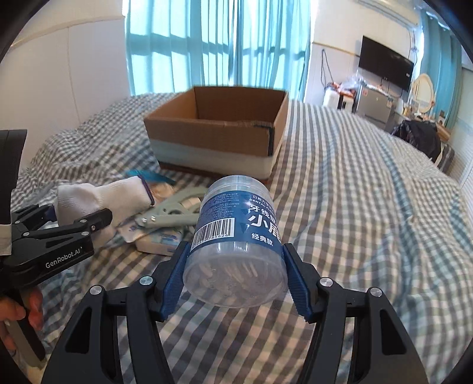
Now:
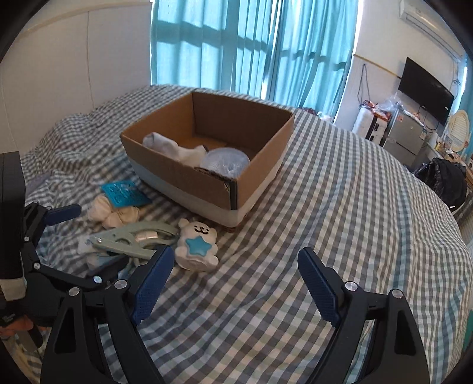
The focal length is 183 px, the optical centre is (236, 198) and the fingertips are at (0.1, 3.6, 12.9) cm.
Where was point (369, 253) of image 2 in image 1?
[372, 183]
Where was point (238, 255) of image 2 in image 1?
[278, 199]
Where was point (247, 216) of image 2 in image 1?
[272, 172]
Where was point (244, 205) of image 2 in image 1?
[274, 156]
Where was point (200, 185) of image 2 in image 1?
[240, 140]
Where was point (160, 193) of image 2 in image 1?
[188, 168]
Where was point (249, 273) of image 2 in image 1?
[294, 209]
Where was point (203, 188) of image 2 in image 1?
[243, 142]
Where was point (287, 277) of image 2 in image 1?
[324, 205]
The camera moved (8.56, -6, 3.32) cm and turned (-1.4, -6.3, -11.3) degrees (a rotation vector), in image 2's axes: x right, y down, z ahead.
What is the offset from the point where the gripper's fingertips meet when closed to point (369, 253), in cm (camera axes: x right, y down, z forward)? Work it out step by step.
Same point in image 1: (372, 183)
Lens distortion: too large to triangulate
Depth: about 20.1 cm
Right of the camera: about 19.2 cm
Down from the camera: about 7.9 cm
From the fingertips = (right, down, depth) - fingertips = (19.2, 7.9, 20.1) - (0.1, 3.6, 12.9) = (19.1, 4.3, 7.2) cm
Would closing now pinch that exact spot? no
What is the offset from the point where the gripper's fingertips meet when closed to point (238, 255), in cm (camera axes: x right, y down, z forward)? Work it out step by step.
Same point in image 1: (278, 199)
Lens distortion: small
With the camera's turn undone = (278, 199) rotated by (1.4, 6.3, 11.3) degrees = (299, 205)
Shift in x = 299 - 238 = 61 px
Pixels from centre = 299 - 236 = 63 px
Depth = (focal length * move right - pixels from centre * move ahead) / shift = (183 * 8.56 - 63 * 3.32) / 61 = (1566.48 - 209.16) / 61 = 1357.32 / 61 = 22.3 cm
Right of the camera: about 0.3 cm
Down from the camera: about 7.2 cm
From the fingertips = (right, down, depth) - fingertips = (0.3, 7.2, 22.3) - (0.1, 3.6, 12.9) = (0.2, 3.6, 9.4) cm
Would closing now pinch that exact spot? no
